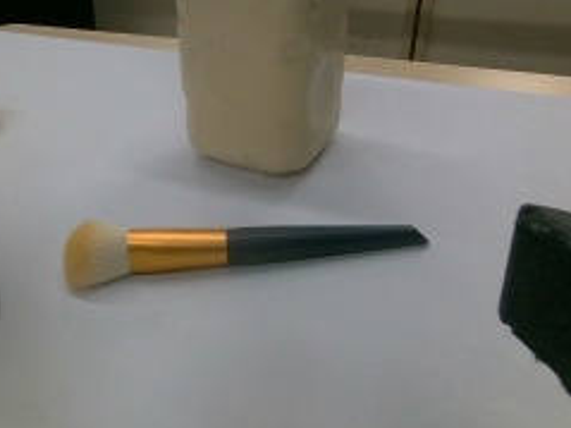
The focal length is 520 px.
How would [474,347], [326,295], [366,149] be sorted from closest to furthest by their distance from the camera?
[474,347], [326,295], [366,149]

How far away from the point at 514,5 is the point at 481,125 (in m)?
1.19

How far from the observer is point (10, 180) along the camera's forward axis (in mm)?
304

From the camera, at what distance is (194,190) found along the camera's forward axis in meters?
0.30

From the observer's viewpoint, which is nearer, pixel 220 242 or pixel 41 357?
pixel 41 357

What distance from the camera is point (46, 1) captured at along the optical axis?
48.18 inches

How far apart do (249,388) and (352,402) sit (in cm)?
3.7

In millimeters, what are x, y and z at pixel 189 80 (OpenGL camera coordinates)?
(-56, 78, -293)

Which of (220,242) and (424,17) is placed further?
(424,17)

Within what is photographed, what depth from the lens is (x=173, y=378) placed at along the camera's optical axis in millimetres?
196

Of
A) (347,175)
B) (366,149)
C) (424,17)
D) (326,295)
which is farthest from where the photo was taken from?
(424,17)

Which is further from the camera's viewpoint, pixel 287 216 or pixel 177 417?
pixel 287 216

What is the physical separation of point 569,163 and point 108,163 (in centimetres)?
27.6

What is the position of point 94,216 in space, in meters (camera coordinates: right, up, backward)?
(-0.106, -0.002, -0.276)

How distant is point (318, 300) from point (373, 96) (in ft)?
0.73

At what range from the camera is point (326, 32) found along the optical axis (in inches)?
10.88

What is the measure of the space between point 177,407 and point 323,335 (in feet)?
0.21

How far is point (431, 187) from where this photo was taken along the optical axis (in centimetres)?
30.6

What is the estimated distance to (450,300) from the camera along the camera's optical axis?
23.6 centimetres

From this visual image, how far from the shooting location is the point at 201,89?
0.956ft

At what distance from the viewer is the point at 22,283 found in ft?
0.76

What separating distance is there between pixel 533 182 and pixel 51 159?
29.2 centimetres

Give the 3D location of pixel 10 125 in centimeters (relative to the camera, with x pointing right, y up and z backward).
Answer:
(-20.9, 6.7, -36.5)
